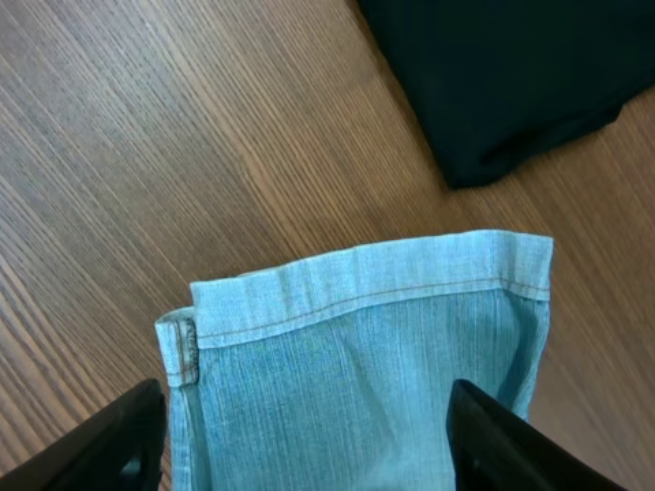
lateral correction for the denim shorts @ (319, 347) = 6 millimeters to the right.
the denim shorts @ (319, 347) forward separation from the fingertips along the gripper's pointing direction = 111 millimeters.
